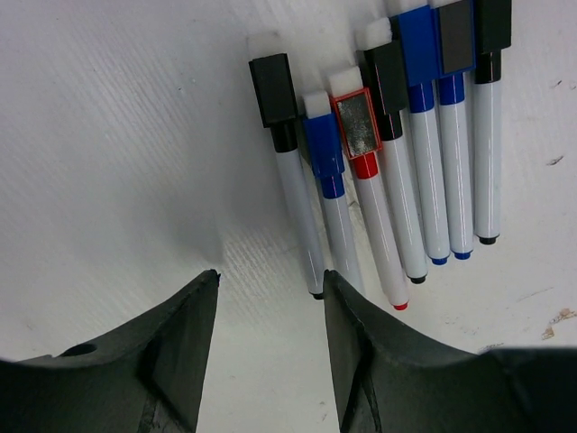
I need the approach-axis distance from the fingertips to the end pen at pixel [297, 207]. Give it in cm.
2.1

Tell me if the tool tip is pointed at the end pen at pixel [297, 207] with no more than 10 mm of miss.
No.

